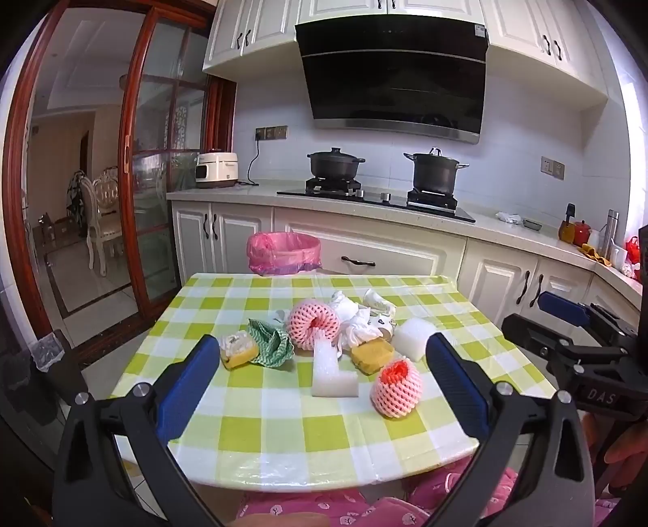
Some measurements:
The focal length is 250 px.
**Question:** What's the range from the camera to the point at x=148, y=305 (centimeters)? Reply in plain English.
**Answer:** In this image, the depth of the point at x=148, y=305 is roughly 133.8 centimetres.

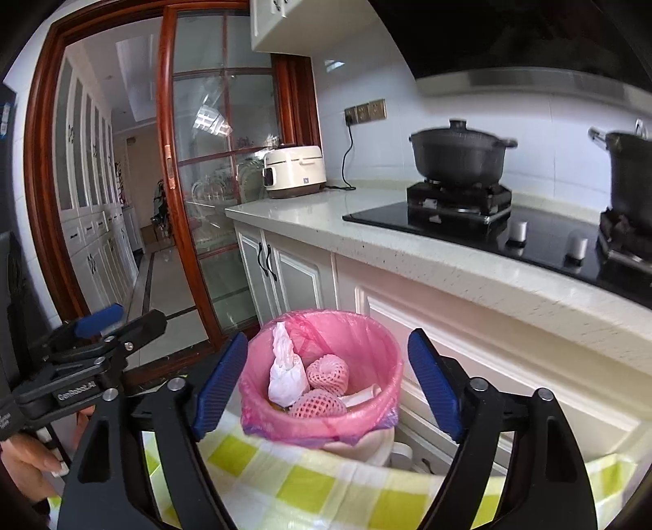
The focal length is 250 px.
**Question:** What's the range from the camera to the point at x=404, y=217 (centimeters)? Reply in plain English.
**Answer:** In this image, the depth of the point at x=404, y=217 is roughly 46.7 centimetres.

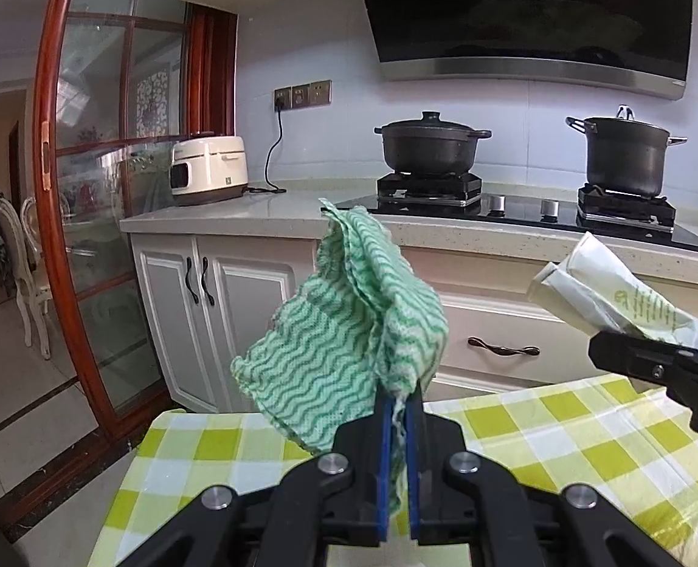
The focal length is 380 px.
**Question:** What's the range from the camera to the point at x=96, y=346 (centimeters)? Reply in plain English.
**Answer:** In this image, the depth of the point at x=96, y=346 is roughly 114.6 centimetres.

